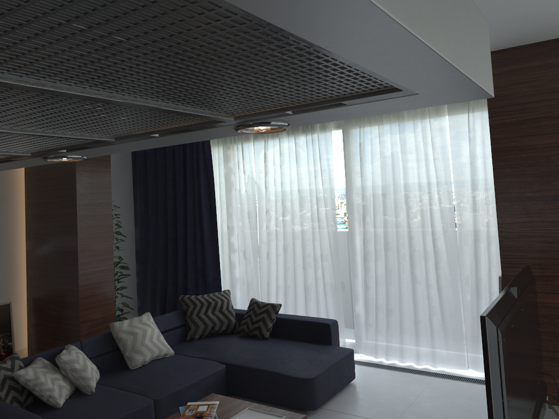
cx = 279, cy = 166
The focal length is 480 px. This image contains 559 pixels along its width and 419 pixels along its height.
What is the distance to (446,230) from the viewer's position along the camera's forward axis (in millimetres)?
4670

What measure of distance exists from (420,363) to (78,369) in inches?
124

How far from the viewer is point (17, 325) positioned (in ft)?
18.9

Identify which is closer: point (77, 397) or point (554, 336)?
point (554, 336)

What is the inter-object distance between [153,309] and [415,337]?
3810mm

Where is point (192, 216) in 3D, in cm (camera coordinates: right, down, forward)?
(-118, 67, 651)

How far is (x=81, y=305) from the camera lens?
204 inches

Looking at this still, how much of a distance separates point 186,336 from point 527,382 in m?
3.72

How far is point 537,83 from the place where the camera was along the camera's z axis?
2771 mm

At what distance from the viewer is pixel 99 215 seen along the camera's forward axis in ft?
17.9

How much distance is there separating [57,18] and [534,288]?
9.24 ft

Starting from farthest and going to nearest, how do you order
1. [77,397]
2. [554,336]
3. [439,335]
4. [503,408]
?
[439,335] → [77,397] → [554,336] → [503,408]

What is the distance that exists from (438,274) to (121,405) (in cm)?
301

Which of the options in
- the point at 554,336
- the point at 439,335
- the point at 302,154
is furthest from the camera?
the point at 302,154

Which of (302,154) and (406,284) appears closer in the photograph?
(406,284)

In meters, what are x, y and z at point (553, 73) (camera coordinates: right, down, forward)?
(1.55, -0.53, 2.73)

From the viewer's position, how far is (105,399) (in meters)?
3.60

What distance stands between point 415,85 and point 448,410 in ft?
13.7

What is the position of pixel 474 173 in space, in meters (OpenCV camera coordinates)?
(1.81, 0.07, 4.49)

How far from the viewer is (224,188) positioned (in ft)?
20.8

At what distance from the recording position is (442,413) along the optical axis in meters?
3.75

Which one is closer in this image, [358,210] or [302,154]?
[358,210]

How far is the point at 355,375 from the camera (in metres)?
4.46
